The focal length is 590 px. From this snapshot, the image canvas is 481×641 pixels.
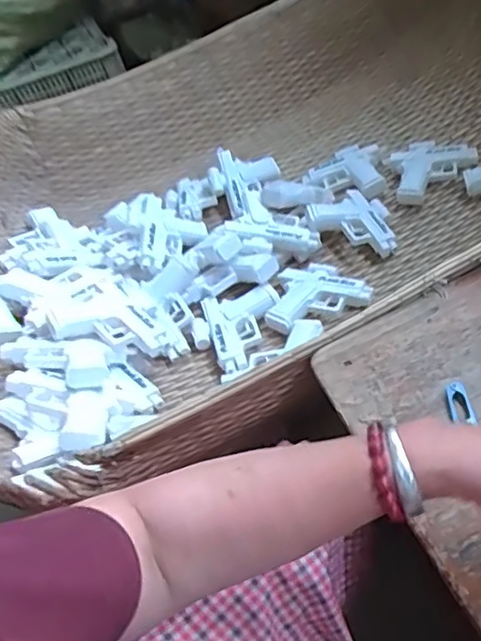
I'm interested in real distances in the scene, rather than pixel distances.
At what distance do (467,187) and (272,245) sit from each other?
0.322 meters

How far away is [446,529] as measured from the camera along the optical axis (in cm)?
46.6

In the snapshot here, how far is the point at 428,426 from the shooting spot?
35.9 centimetres

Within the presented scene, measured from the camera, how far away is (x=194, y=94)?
114.2cm

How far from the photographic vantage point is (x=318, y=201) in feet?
3.026

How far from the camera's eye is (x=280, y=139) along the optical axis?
3.741 ft

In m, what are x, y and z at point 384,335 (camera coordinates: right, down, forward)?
(0.153, 0.014, 0.596)

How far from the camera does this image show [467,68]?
1025 millimetres

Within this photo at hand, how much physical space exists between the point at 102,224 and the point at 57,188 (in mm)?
150

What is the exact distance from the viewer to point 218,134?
1168 millimetres

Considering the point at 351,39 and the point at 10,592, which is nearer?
the point at 10,592

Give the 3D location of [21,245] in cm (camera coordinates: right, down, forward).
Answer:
(-32.6, -12.4, 100.6)

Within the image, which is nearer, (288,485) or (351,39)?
(288,485)

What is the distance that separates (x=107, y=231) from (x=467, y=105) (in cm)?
66.0

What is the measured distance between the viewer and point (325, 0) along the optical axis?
3.630 ft

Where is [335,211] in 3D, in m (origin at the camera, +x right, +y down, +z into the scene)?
(0.156, -0.174, 0.906)

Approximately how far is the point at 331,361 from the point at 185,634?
0.261 m

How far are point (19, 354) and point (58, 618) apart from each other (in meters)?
0.537

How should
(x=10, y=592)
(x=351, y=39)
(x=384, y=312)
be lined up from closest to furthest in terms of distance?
1. (x=10, y=592)
2. (x=384, y=312)
3. (x=351, y=39)

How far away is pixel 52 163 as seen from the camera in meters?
1.115

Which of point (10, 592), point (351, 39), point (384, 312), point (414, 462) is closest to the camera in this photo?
point (10, 592)

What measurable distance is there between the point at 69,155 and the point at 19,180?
3.68 inches
